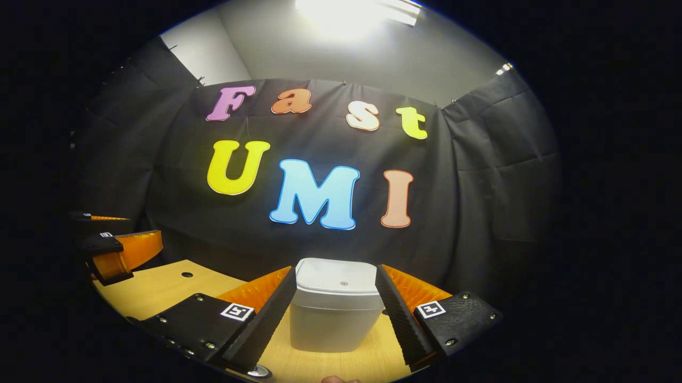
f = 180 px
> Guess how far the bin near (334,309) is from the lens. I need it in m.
about 0.223 m
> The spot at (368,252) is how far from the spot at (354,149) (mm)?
about 529 mm
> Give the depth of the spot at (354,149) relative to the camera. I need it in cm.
about 75.6 cm
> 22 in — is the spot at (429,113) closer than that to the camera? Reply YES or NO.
NO
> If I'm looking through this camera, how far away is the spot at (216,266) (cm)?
about 56.1 cm
